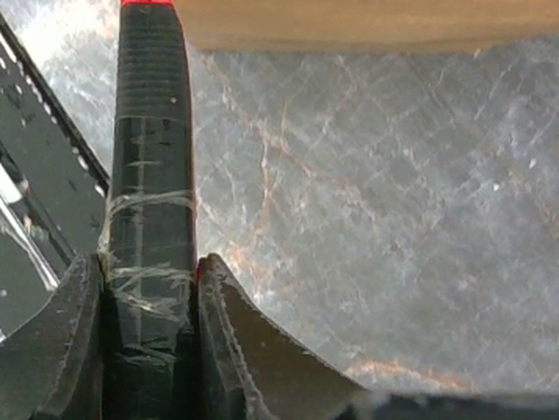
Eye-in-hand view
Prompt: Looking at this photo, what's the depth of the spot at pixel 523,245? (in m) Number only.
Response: 0.434

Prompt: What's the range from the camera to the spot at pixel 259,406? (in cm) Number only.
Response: 7.1

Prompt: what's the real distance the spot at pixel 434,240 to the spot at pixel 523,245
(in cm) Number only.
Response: 5.1

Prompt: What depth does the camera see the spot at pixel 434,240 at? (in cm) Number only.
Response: 43.2

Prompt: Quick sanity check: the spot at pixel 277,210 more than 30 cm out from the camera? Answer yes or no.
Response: yes

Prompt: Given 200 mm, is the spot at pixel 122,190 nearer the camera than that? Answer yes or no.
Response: yes

